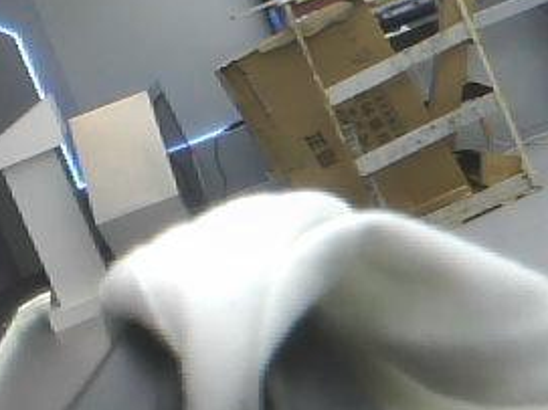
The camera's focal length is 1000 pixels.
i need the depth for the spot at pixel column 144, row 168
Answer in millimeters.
Roughly 5921 millimeters.
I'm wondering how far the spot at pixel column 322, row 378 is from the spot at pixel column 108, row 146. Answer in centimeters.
Roughly 591.2 centimeters.
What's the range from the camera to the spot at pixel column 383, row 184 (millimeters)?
Roughly 5414 millimeters.
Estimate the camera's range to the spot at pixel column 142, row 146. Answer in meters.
Roughly 5.900 meters.
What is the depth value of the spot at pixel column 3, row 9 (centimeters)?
Roughly 603.4 centimeters.
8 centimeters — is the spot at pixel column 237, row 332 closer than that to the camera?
Nope.
